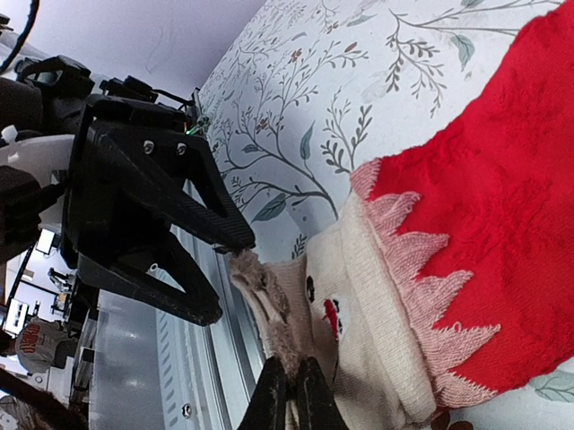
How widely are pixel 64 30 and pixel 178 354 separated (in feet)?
2.16

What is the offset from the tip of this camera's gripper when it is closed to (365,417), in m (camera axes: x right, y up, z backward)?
(0.022, -0.010, 0.016)

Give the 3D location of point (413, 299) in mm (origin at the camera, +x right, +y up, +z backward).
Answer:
(35, -24, -79)

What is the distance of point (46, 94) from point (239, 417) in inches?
10.32

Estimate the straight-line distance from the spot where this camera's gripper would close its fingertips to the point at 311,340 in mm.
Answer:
14

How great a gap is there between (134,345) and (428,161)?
1.109 feet

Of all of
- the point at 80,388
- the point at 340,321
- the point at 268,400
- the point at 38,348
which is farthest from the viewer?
the point at 38,348

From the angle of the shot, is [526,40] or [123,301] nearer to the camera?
[526,40]

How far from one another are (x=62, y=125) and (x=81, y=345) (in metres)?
0.68

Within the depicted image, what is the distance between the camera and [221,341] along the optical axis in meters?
0.17

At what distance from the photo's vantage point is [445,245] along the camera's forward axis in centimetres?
7.8

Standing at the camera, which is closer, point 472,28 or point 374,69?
point 472,28

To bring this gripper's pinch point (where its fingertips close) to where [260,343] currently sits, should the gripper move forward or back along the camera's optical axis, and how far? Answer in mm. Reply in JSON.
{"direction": "forward", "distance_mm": 50}

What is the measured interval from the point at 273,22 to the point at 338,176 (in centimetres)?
33.2

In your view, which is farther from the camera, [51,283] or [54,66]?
[51,283]

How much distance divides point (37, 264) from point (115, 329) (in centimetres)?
344.6

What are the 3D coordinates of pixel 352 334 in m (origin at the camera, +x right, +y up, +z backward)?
(0.021, -0.040, -0.094)

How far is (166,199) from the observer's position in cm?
11.3

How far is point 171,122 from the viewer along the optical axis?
0.509 feet

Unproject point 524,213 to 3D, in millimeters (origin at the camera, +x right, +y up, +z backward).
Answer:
(63, 0, -65)

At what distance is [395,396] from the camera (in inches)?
2.86

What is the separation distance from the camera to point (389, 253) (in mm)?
89

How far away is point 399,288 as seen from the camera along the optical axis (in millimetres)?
83

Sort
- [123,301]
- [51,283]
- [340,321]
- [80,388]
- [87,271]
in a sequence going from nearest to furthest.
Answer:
1. [340,321]
2. [87,271]
3. [123,301]
4. [80,388]
5. [51,283]

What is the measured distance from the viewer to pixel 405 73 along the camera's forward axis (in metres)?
0.14

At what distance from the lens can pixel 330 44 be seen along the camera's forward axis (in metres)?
0.21

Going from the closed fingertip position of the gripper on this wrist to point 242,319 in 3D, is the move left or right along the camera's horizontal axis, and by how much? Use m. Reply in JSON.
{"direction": "left", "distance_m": 0.027}
